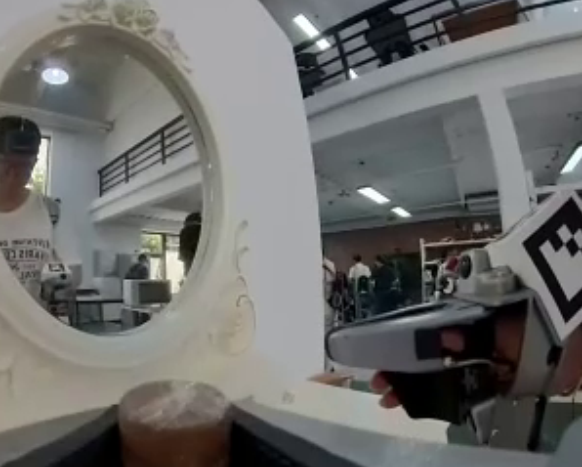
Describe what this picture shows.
A wide-angle indoor view shows an ornate cream-framed mirror reflecting a person, beside a hand-held device with a black-and-white marker, with people and an upper level with railings in the background.

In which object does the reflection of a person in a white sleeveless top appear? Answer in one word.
Mirror

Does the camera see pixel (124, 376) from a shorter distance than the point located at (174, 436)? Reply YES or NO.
NO

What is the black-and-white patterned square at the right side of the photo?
A fiducial marker

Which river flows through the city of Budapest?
The Danube flows through Budapest.

